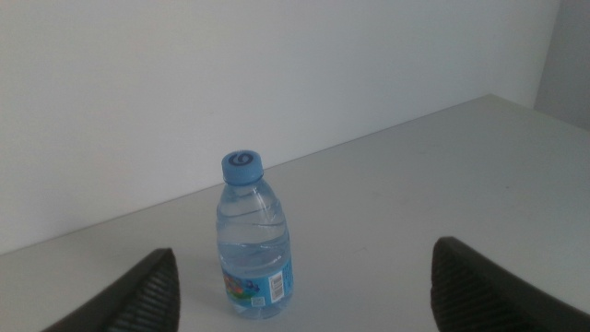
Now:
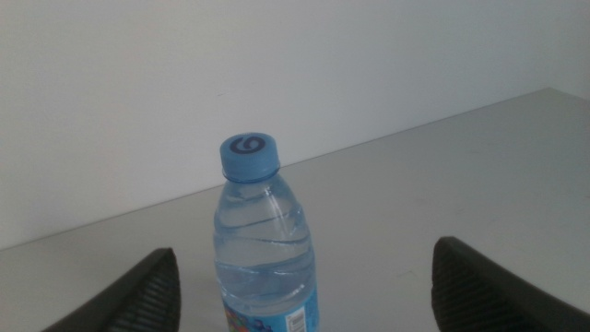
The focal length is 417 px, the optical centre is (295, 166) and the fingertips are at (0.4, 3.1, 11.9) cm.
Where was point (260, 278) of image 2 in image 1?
[250, 251]
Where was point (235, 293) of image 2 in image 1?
[232, 262]
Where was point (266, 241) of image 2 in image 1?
[254, 225]
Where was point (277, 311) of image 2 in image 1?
[263, 274]
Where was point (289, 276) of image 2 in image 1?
[271, 249]
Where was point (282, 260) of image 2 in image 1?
[266, 238]
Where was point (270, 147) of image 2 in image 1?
[256, 160]
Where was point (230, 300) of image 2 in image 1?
[228, 267]
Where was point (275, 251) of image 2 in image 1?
[260, 232]
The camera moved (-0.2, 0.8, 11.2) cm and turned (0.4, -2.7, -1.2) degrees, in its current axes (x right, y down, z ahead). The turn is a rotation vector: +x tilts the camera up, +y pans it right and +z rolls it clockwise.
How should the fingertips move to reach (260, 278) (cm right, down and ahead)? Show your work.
Same point in image 1: (250, 251)
Lens distortion: small
Corrected for the turn = (250, 251) rotated by (-0.4, 2.7, 1.2) degrees = (268, 253)
Disparity in y = 253 - 278 = -25 px
Pixels from centre = 253 - 166 = 87 px
Depth = (focal length * move down - pixels from centre * move ahead) / disparity = (417 * 0.8 - 87 * 11.2) / (-25) = (333.6 - 974.4) / (-25) = -640.8 / (-25) = 25.6 cm
Right of the camera = (x - centre x) * depth / focal length = (260 - 295) * 25.6 / 417 = -2.1 cm
Down from the camera = (y - centre y) * depth / focal length = (278 - 166) * 25.6 / 417 = 6.9 cm
From the fingertips = (right, down, depth) - fingertips = (-2.1, 6.9, 25.6) - (0.4, 3.1, 11.9) = (-2.5, 3.8, 13.7) cm
If I closed now, would that point be between the fingertips? no
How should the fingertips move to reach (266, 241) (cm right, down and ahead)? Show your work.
Same point in image 1: (254, 225)
Lens distortion: small
Corrected for the turn = (254, 225) rotated by (-0.4, 2.7, 1.2) degrees = (272, 227)
Disparity in y = 227 - 241 = -14 px
Pixels from centre = 227 - 166 = 61 px
Depth = (focal length * move down - pixels from centre * move ahead) / disparity = (417 * 0.8 - 61 * 11.2) / (-14) = (333.6 - 683.2) / (-14) = -349.6 / (-14) = 25.0 cm
Right of the camera = (x - centre x) * depth / focal length = (266 - 295) * 25.0 / 417 = -1.7 cm
Down from the camera = (y - centre y) * depth / focal length = (241 - 166) * 25.0 / 417 = 4.5 cm
From the fingertips = (right, down, depth) - fingertips = (-1.7, 4.5, 25.0) - (0.4, 3.1, 11.9) = (-2.1, 1.4, 13.1) cm
If I closed now, would that point be between the fingertips? no
